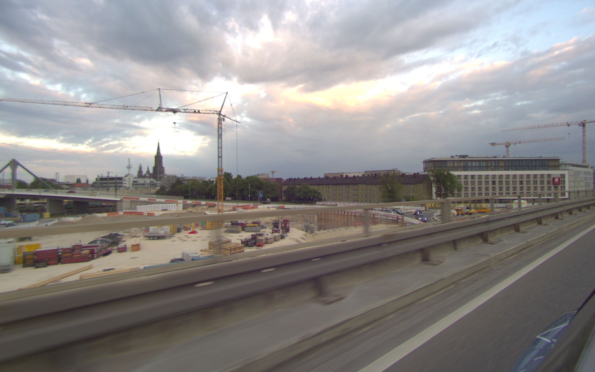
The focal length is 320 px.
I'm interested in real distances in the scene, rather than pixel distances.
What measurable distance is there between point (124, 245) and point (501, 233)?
162 ft

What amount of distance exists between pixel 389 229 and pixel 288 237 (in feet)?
101

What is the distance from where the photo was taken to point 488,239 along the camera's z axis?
23.5 feet

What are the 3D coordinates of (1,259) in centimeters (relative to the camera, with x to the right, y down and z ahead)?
(-3664, 881, 3873)

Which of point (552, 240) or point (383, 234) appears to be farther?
point (383, 234)

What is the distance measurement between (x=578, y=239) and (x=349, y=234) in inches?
2339

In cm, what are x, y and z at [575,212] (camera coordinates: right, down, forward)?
(1178, 110, 1366)

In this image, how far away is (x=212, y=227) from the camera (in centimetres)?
6649

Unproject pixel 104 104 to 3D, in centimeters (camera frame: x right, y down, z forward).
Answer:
(-4874, -1966, 7888)

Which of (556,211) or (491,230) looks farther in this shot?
(556,211)

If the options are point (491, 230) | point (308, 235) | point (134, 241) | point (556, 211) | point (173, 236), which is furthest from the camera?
point (308, 235)

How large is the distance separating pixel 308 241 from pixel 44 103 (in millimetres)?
74735

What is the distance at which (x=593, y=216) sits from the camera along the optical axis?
1316cm

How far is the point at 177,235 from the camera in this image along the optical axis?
5808 cm

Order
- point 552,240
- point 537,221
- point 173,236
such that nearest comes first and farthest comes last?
1. point 552,240
2. point 537,221
3. point 173,236

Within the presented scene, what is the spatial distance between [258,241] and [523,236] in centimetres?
4240

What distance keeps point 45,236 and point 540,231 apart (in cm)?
10015

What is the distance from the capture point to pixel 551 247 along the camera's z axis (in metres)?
7.33

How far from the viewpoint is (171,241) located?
173 ft

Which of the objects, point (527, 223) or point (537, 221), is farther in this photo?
point (537, 221)

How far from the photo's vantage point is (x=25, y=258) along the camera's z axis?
4072cm

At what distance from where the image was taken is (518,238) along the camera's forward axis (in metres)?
7.48

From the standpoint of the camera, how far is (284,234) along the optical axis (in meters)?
56.5
